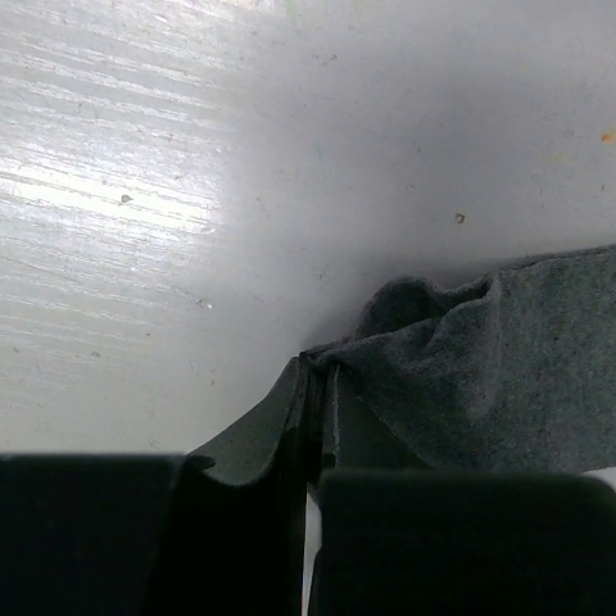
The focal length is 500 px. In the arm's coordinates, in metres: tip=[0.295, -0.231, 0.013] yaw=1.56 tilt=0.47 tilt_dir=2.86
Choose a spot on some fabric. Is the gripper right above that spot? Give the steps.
Fabric: at (578, 362)
Spot straight below the gripper: (322, 363)
Offset right in the image ≈ 0.081 m
Offset up in the image ≈ -0.002 m
Image right, in the arm's axes = (cos(yaw), sin(yaw)) = (cos(1.56), sin(1.56)) = (0.011, 1.000)
Image up, in the arm's axes = (-sin(yaw), cos(yaw)) = (-1.000, 0.011)
Move = offset right * image right + offset up * image up = 0.081 * (0.011, 1.000) + (-0.002) * (-1.000, 0.011) = (0.003, 0.081) m
New position = tip + move = (0.295, -0.231) + (0.003, 0.081) = (0.298, -0.150) m
Length of the move = sqrt(0.003^2 + 0.081^2) = 0.081 m
Lined up (within 0.02 m)? 0.081 >= 0.02, so no
